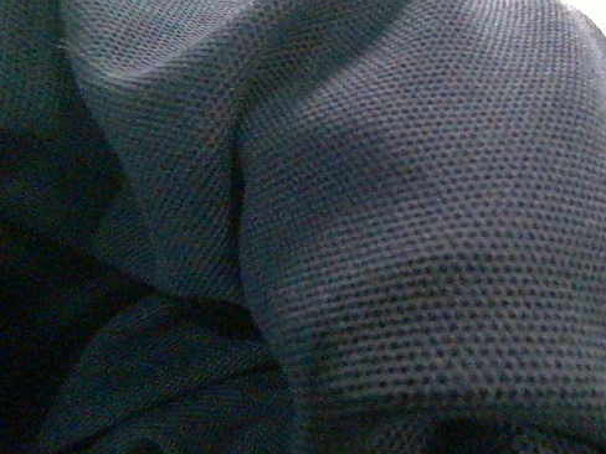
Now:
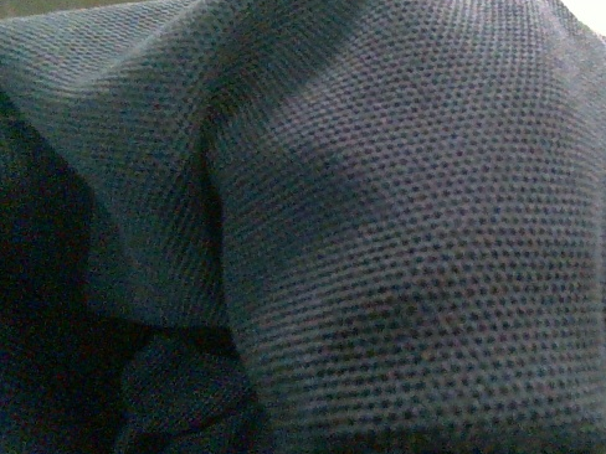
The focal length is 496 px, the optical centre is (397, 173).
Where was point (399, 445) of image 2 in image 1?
on the gripper
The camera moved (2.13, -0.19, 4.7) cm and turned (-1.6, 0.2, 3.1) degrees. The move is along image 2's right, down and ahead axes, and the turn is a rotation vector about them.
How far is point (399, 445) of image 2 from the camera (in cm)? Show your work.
Match in image 1: it moves with the camera, so can't triangulate
Estimated depth ≈ 5.2 cm
